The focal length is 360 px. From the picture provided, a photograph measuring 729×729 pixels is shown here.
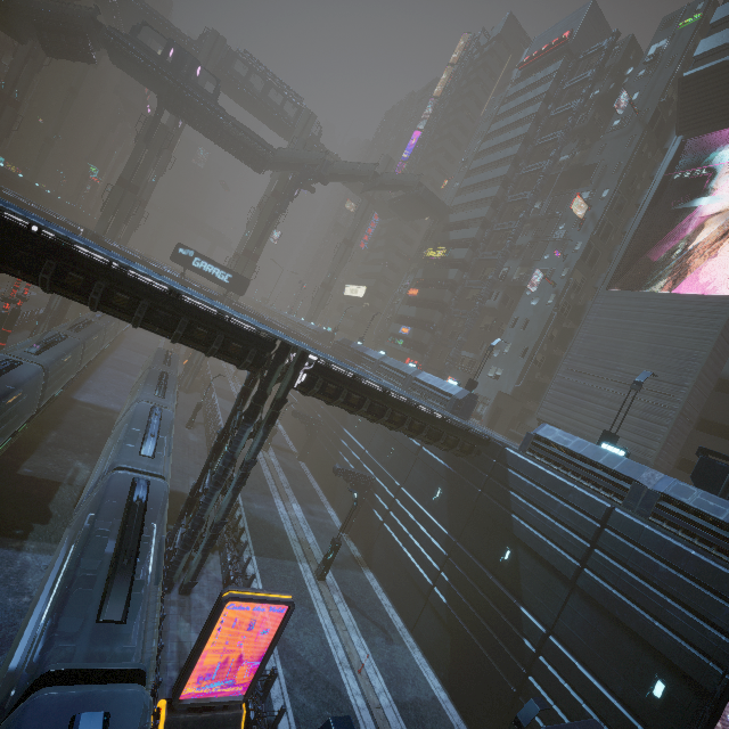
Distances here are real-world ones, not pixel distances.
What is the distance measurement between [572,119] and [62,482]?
58.5 m

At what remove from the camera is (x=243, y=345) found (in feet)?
48.8

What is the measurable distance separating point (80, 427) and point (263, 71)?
60.7 m

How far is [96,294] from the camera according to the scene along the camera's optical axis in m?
11.8

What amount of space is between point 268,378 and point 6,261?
8.87 m

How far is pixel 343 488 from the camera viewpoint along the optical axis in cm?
3172

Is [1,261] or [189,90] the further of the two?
[189,90]

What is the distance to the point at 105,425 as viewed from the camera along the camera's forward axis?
28.9 meters

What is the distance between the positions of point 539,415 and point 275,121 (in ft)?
198

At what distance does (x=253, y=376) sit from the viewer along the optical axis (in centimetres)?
1759

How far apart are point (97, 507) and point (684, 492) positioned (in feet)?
74.2

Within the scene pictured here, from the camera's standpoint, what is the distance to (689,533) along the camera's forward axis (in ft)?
44.5

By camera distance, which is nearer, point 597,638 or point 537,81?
point 597,638

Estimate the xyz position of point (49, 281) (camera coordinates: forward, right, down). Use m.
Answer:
(11.41, -9.86, -2.58)

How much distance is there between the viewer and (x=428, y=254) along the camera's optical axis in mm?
53875

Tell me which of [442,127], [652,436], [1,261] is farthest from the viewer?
[442,127]

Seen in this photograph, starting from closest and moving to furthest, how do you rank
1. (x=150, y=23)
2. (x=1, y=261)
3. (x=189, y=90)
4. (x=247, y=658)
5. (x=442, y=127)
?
(x=1, y=261) → (x=247, y=658) → (x=189, y=90) → (x=150, y=23) → (x=442, y=127)

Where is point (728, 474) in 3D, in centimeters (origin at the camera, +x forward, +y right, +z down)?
(1489, 1487, 449)

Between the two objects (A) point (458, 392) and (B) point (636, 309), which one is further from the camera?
(B) point (636, 309)

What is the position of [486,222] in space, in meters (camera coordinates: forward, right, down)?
(47.94, 16.10, -18.65)

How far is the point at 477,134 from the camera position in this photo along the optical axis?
6012 centimetres

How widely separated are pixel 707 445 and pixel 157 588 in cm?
3305

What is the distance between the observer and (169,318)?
1298 centimetres
